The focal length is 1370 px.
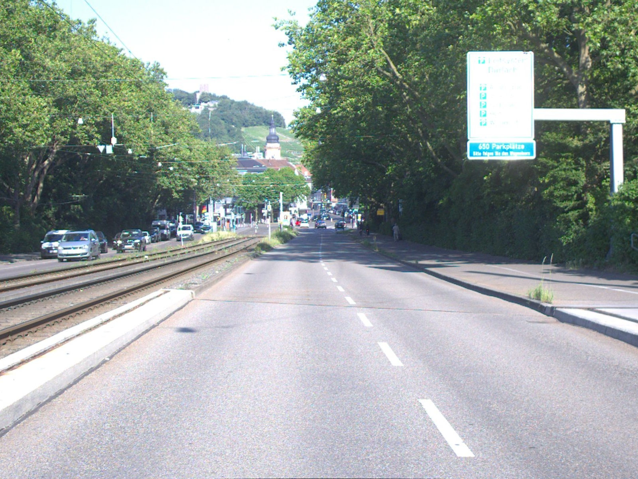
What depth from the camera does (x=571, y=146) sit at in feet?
137

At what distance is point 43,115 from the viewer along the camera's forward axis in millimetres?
74720

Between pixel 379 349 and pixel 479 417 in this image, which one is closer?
pixel 479 417

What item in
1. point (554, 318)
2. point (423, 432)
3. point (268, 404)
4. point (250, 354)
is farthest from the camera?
point (554, 318)

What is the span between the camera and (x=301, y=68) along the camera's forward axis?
6720cm

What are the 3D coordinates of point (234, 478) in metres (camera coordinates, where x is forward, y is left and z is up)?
(8.41, 0.52, -1.46)

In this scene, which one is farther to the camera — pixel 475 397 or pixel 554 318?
pixel 554 318

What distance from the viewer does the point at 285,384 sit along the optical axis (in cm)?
1348

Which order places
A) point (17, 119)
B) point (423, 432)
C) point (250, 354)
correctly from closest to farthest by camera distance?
point (423, 432) → point (250, 354) → point (17, 119)

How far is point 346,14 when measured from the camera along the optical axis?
205ft

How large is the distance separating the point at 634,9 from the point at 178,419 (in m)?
29.6

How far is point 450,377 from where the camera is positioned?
560 inches

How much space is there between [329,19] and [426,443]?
55915 mm

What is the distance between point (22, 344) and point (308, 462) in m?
8.61

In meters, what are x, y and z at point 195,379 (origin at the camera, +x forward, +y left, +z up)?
(14.00, 1.26, -1.42)

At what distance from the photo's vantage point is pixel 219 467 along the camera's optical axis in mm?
8854

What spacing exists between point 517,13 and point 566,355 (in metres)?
26.2

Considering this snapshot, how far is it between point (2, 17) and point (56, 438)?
6413 centimetres

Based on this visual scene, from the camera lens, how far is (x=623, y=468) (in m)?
8.81

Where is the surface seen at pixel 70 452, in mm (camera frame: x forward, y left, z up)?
(9275, 1684, -1432)

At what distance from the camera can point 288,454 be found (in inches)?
368

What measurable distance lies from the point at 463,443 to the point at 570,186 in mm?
33073
